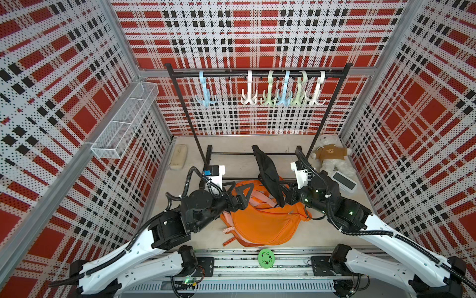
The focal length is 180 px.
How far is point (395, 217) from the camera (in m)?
0.830
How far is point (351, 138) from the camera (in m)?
1.176
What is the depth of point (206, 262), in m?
0.754
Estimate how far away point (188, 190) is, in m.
0.436
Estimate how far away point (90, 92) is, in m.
0.654
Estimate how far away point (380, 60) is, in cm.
87.1
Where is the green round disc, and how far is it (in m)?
(266, 257), 0.733 m
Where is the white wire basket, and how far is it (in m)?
(113, 141), 0.695 m
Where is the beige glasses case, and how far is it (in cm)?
(180, 151), 110.0 cm
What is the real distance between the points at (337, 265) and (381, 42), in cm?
97.1
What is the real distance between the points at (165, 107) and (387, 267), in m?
1.235
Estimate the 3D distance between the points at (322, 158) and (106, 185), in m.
1.050
